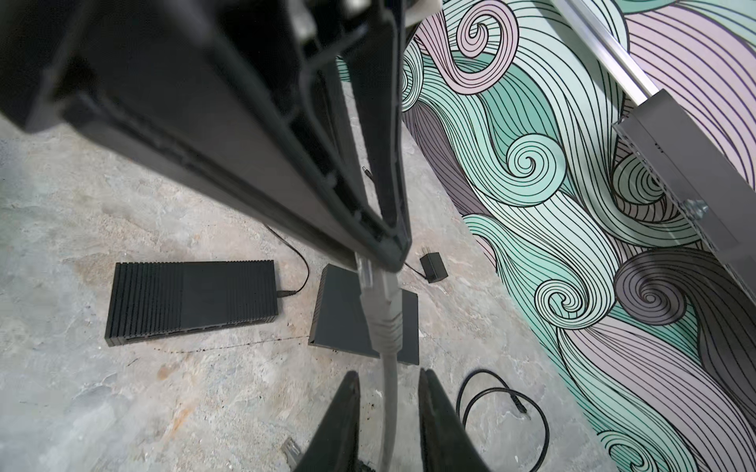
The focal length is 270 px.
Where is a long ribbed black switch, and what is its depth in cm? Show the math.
Pixel: (169, 299)
Edges: (186, 262), (191, 331)
Size in the image = sqrt((191 - 186)^2 + (331 - 262)^2) = 69 px
Real size ≈ 6.7 cm
Distance from the camera = focal length * real size / size in the image = 270 * 6.7 / 69 = 26.2 cm
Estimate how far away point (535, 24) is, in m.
0.526
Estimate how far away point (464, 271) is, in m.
0.585
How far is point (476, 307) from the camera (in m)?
0.552
